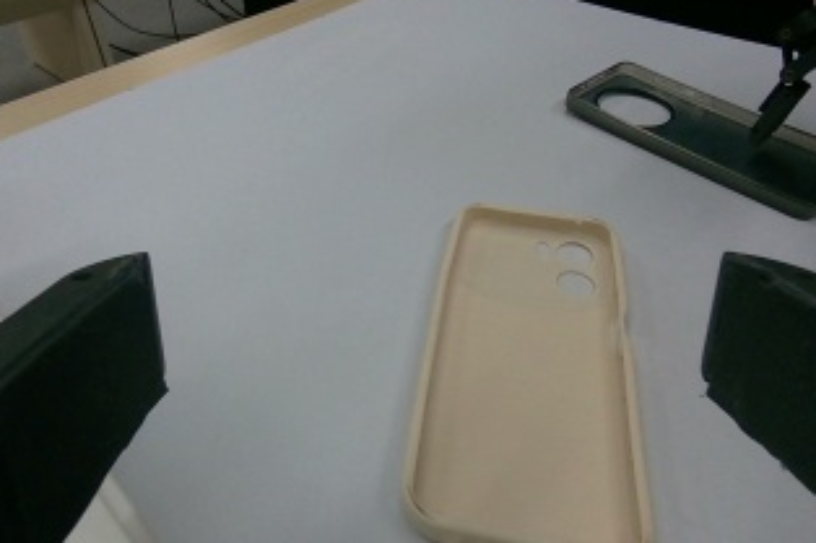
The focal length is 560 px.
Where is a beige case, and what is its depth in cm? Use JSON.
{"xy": [526, 450], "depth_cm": 21.0}
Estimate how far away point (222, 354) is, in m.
0.243
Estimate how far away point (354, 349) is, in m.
0.247
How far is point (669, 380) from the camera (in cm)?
23.5
